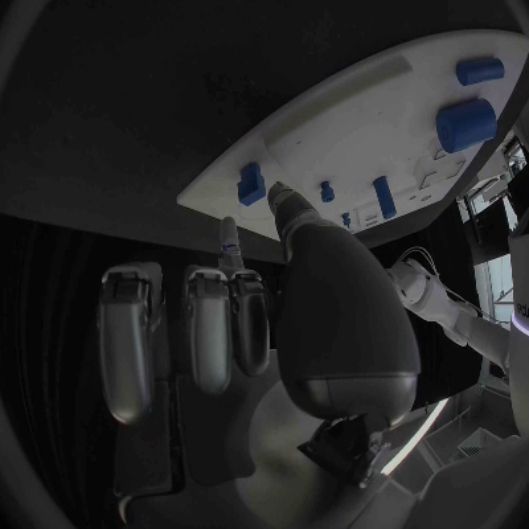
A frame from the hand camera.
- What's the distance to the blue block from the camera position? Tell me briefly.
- The estimated depth of the blue block from the camera is 14.0 centimeters.
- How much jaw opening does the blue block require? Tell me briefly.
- Side to side, the width of the blue block is about 2.4 centimeters.
